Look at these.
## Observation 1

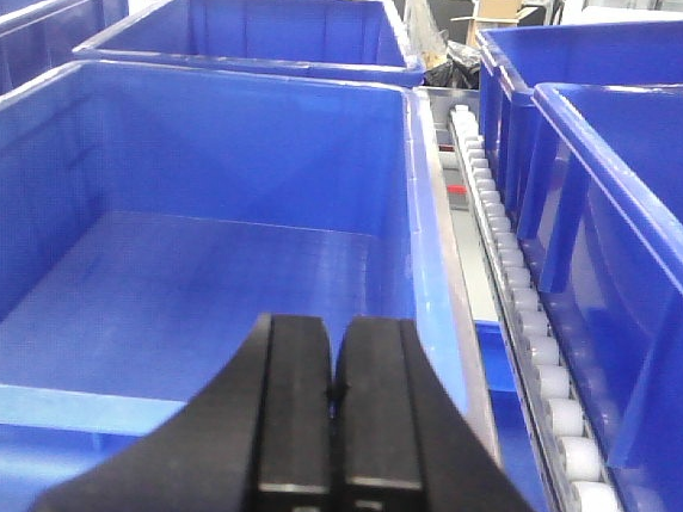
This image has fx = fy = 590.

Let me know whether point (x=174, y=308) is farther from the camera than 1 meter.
No.
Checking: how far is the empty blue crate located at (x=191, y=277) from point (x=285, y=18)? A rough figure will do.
Approximately 0.62 meters.
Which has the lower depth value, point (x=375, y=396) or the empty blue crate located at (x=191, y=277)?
Point (x=375, y=396).
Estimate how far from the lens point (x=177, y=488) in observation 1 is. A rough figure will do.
Approximately 0.07 meters.
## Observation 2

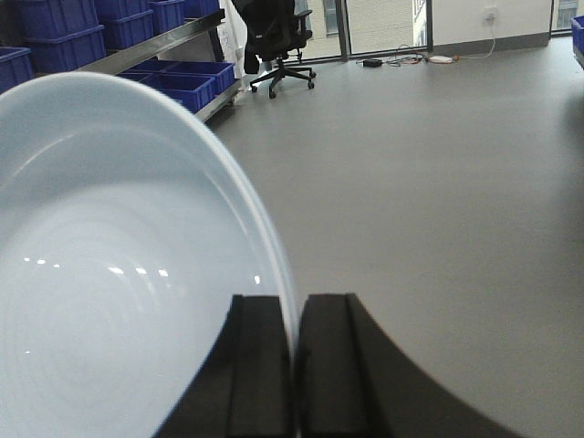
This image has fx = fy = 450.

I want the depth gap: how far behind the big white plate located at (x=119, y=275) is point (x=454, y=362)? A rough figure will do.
Approximately 1.08 meters.
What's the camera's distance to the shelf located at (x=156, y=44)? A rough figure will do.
Approximately 2.68 meters.
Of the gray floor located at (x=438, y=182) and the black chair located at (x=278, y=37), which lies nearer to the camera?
The gray floor.
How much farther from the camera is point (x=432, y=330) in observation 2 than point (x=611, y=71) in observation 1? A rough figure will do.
0.45 meters.
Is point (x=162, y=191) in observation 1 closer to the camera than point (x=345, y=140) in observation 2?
Yes.
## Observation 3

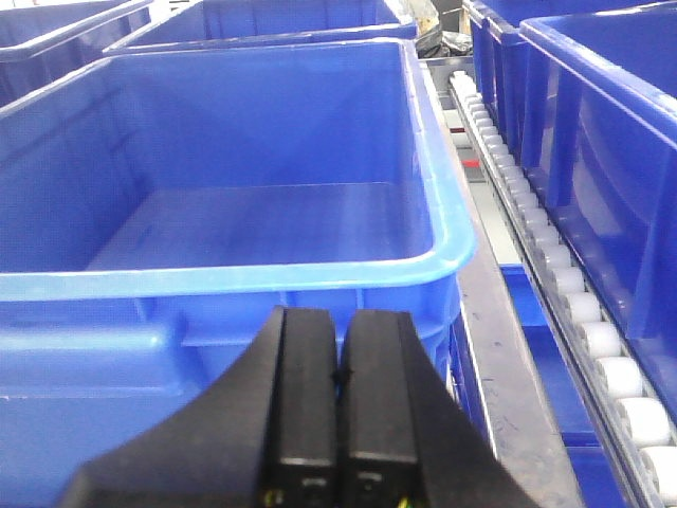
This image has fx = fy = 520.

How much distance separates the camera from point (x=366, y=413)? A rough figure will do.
Approximately 0.09 meters.
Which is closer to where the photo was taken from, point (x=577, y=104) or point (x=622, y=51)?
Point (x=577, y=104).
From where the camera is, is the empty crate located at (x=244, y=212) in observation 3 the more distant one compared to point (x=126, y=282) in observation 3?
Yes.
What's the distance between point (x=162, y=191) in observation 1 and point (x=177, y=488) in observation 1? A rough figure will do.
Approximately 0.57 meters.
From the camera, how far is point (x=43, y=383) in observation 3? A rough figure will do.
Approximately 0.20 meters.
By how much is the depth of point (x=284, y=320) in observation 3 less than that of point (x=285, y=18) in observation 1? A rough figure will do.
0.87 meters.
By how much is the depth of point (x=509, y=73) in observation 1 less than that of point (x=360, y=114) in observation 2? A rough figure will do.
2.47 meters.
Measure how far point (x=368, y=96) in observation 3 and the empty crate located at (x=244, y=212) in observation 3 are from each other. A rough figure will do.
Approximately 0.18 meters.
